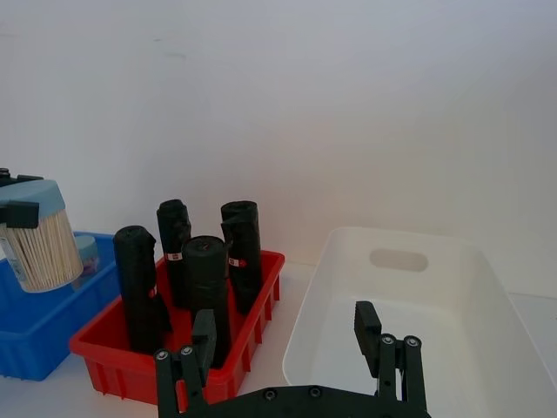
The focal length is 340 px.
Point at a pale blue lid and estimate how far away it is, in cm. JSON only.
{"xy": [43, 192], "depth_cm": 25.9}
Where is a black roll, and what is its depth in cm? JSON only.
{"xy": [148, 320], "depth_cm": 39.7}
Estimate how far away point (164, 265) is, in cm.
49.3
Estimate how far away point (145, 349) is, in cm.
40.9
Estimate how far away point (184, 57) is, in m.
0.545
